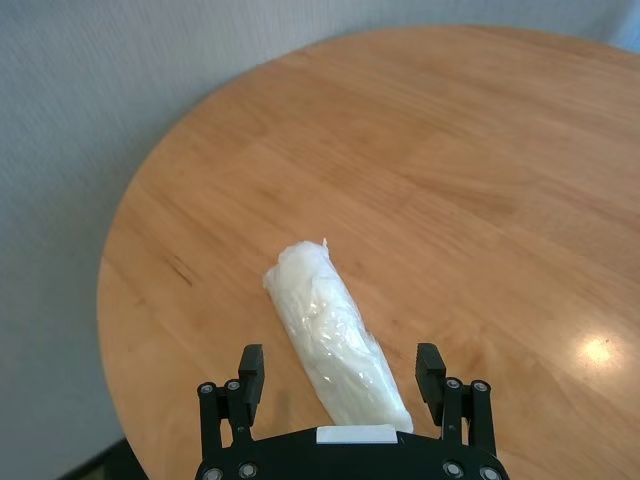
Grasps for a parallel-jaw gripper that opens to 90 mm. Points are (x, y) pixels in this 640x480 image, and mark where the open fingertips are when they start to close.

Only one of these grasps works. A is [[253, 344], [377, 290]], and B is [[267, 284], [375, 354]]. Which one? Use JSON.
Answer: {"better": "A", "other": "too_narrow"}

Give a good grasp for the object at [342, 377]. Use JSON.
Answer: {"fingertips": [[277, 354], [372, 313]]}

